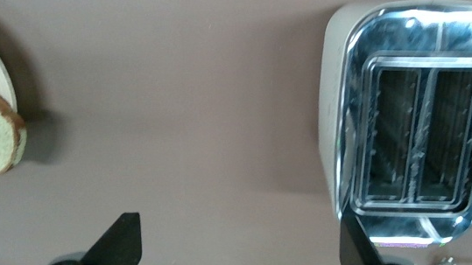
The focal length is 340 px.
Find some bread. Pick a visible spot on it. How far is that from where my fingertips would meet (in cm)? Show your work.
Where the fingertips would meet: pixel (243, 222), depth ≈ 16.4 cm
Bread: pixel (3, 124), depth ≈ 46.9 cm
Ahead = object depth - fingertip depth = 46.9 - 16.4 = 30.5 cm
Right of the fingertips ≈ -35.5 cm
Down from the fingertips ≈ -2.4 cm
Straight-line distance = sqrt(ahead^2 + right^2 + down^2) = sqrt(30.5^2 + (-35.5)^2 + (-2.4)^2) = 46.9 cm
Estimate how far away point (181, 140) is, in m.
0.532
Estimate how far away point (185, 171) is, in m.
0.548
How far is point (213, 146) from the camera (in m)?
0.533
